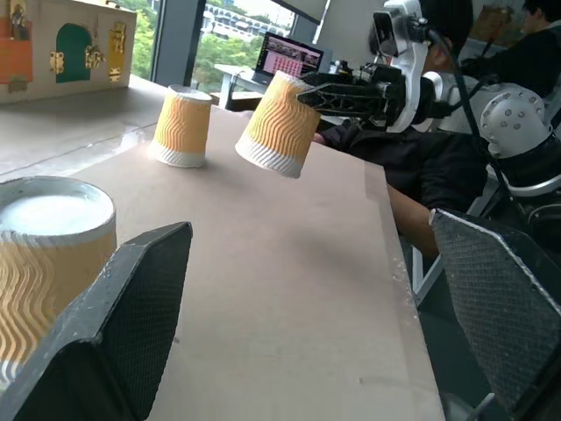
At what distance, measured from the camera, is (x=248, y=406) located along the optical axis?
0.192 meters

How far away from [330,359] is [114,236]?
0.164 m

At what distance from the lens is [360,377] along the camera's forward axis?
0.767 feet

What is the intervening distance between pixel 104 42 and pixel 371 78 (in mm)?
433

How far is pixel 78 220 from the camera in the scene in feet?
0.511

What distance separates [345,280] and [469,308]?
0.252m

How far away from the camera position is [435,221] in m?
0.100

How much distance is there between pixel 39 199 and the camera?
0.532ft

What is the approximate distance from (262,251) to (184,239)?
0.766 ft

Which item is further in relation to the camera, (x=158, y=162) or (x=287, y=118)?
(x=158, y=162)

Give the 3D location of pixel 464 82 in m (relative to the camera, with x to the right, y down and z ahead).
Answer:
(0.183, -0.129, 0.341)

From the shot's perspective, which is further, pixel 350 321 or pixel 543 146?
pixel 543 146

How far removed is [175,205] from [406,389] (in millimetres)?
260

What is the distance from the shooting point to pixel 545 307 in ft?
0.197

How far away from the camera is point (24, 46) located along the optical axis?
0.409m

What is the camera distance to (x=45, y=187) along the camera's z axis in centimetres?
17.1

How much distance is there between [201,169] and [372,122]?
0.220 metres

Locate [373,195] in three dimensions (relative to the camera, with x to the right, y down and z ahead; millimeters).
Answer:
(150, -27, 559)

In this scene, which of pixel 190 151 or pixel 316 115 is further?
pixel 190 151

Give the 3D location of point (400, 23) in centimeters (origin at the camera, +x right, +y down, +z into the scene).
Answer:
(11.5, -18.3, 33.1)

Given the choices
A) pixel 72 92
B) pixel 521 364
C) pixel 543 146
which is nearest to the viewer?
pixel 521 364

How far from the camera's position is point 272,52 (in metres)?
1.468

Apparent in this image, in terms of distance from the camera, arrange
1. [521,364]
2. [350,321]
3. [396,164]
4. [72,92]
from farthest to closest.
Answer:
[396,164] > [72,92] > [350,321] > [521,364]
